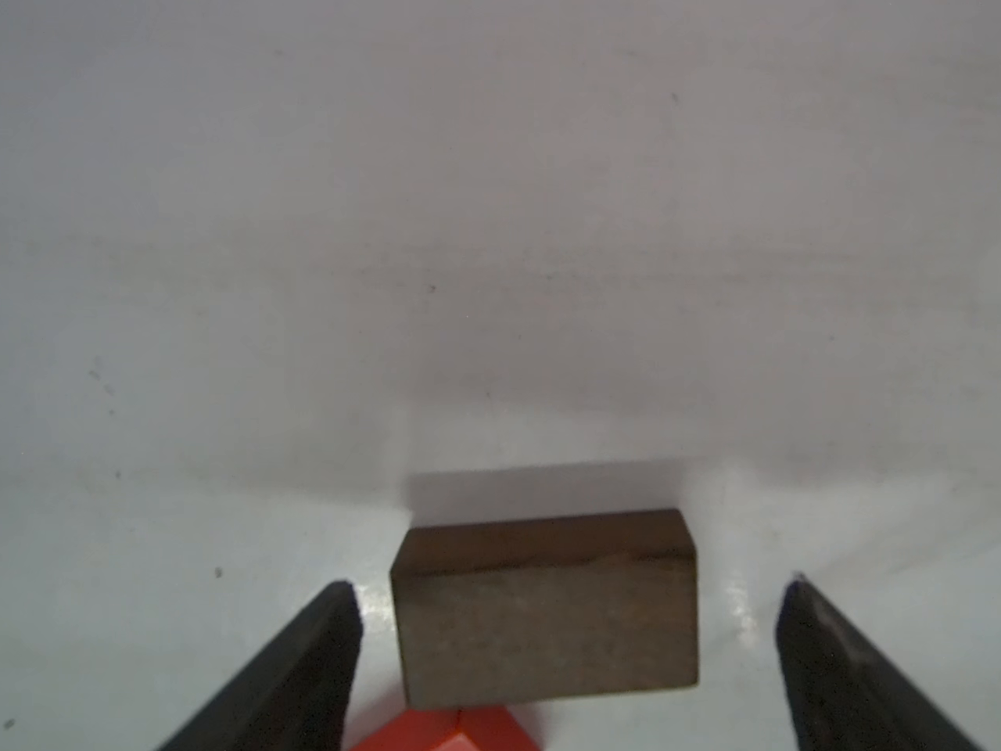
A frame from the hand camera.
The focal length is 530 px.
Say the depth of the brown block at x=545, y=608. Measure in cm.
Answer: Around 10.2 cm.
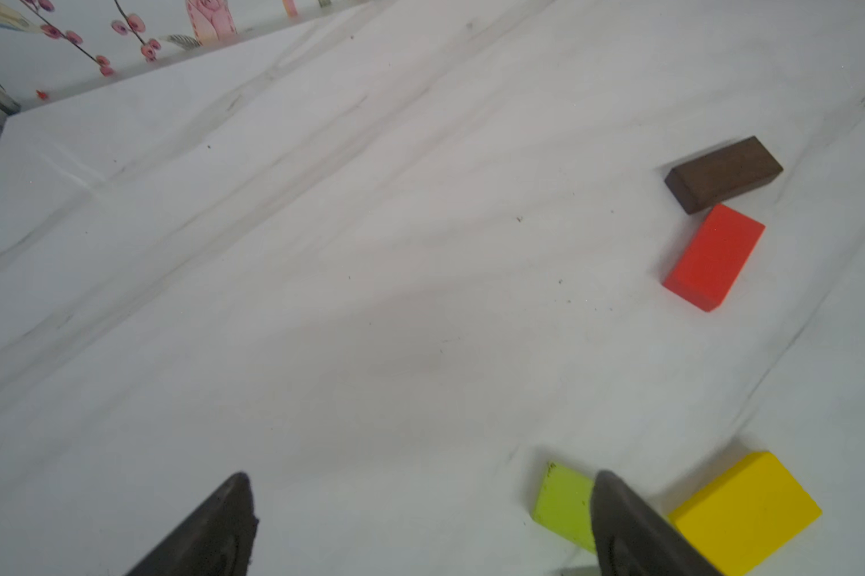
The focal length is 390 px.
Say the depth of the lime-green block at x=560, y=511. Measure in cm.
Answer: Around 19.7 cm.
